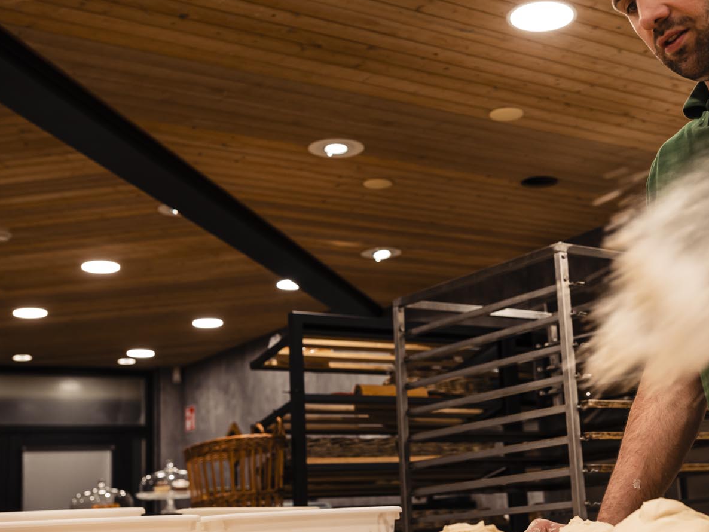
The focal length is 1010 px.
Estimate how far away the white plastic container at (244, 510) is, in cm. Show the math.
Edge pixels: (178, 510), (328, 508)
Actual size ≈ 33.0 cm
Size in pixels = √((328 − 178)² + (510 − 508)²) = 150 px
Distance from the camera = focal length × actual size / size in pixels = 1010 × 33.0 / 150 = 222.2 cm
